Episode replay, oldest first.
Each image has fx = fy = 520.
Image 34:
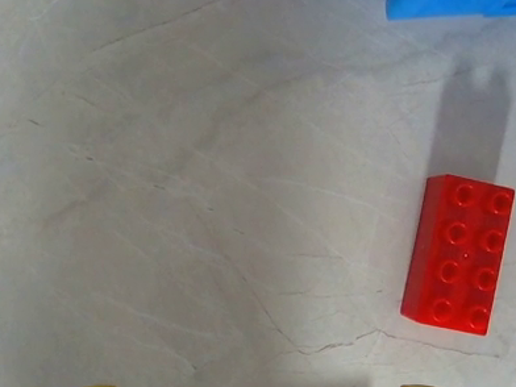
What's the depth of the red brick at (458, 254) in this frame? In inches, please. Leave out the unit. 8.3
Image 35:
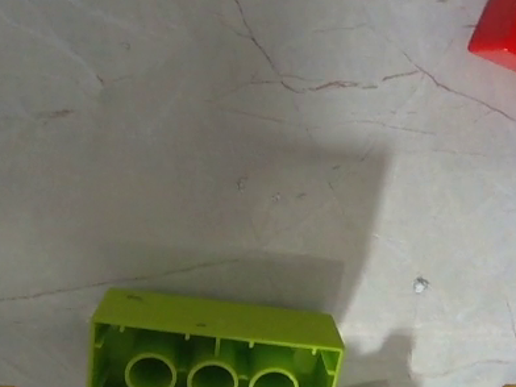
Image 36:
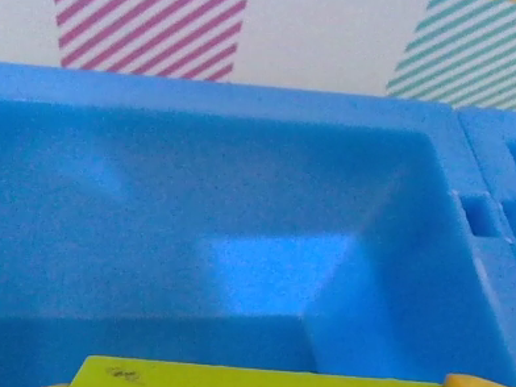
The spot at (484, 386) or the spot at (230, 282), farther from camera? spot at (230, 282)
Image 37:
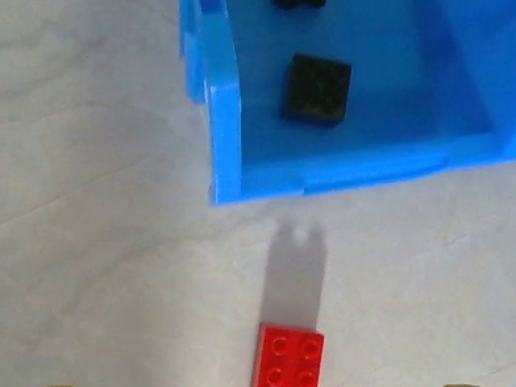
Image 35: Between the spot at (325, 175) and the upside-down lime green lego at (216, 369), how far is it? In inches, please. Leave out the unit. 2.4
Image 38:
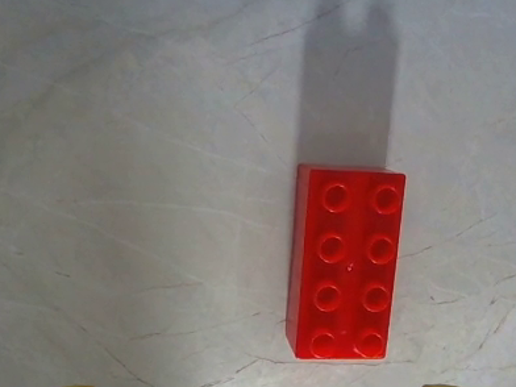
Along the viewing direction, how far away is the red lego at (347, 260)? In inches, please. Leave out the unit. 6.5
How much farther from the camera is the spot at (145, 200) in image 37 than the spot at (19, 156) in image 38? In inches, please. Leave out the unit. 4.4
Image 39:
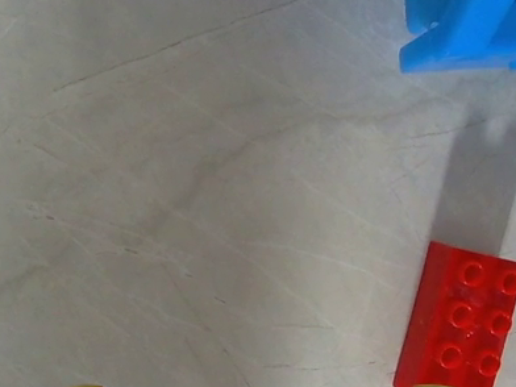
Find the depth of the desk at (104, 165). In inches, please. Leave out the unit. 7.6
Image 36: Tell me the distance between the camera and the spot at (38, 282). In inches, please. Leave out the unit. 6.6
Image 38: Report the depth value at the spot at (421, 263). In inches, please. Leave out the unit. 7.5
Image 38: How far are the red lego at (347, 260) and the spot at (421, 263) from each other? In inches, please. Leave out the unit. 1.6
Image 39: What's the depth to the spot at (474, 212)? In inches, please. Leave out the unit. 8.4
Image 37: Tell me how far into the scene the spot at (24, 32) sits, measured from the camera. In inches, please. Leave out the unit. 10.9
